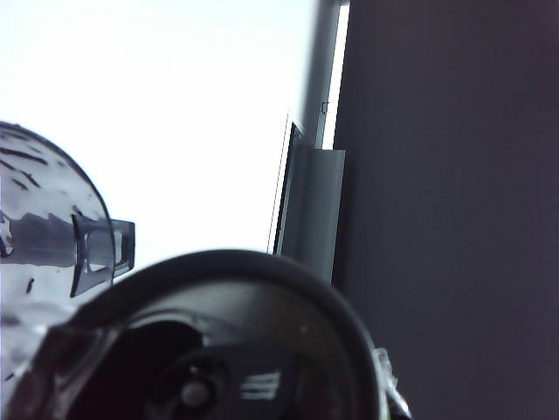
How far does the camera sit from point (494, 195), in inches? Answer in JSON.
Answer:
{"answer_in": 20.4}
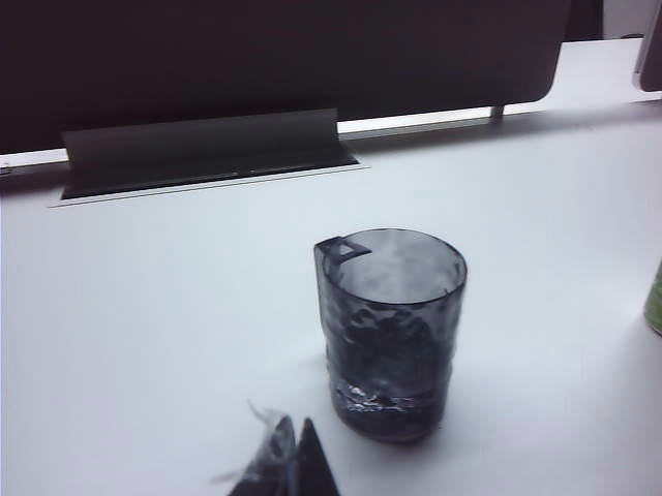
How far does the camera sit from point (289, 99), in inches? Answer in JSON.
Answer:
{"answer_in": 26.8}
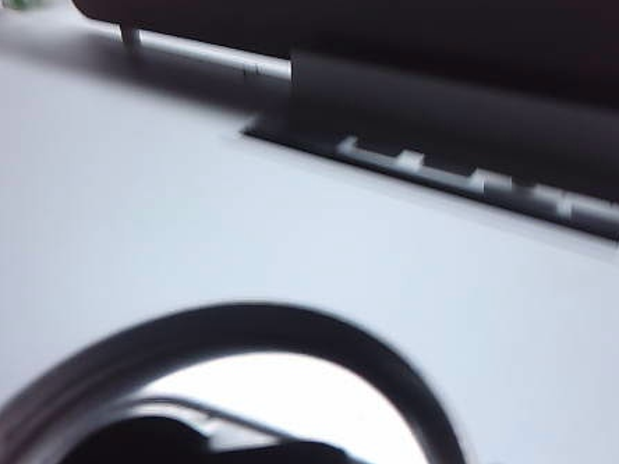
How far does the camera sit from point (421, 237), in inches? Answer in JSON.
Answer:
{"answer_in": 18.8}
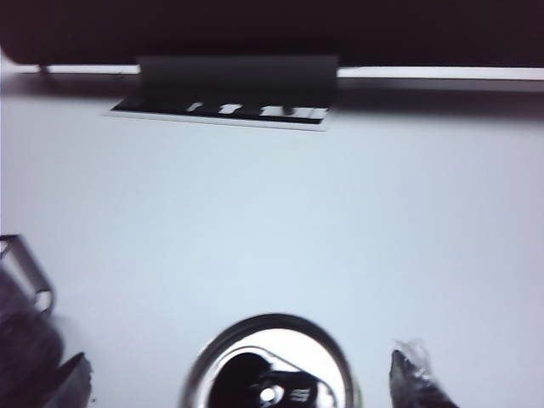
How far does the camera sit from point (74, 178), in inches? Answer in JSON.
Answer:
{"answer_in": 20.1}
